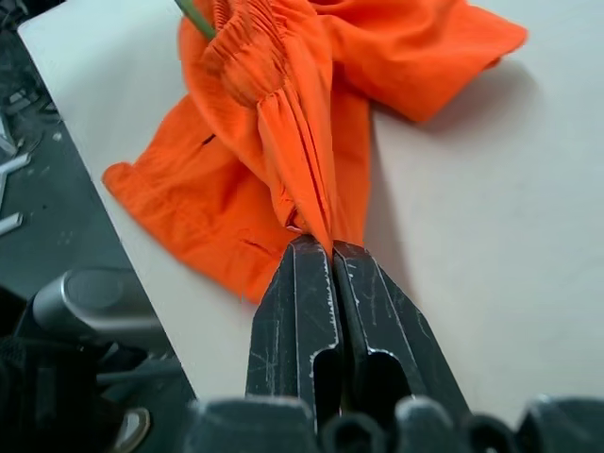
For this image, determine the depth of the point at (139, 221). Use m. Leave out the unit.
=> 0.226
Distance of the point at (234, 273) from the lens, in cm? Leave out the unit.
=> 18.6
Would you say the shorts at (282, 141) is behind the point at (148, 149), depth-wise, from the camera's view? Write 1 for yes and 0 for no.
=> 0
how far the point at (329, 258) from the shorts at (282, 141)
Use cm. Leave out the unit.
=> 3.9
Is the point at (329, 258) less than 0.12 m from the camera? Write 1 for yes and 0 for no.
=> 1
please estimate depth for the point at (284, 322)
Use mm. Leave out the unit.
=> 62
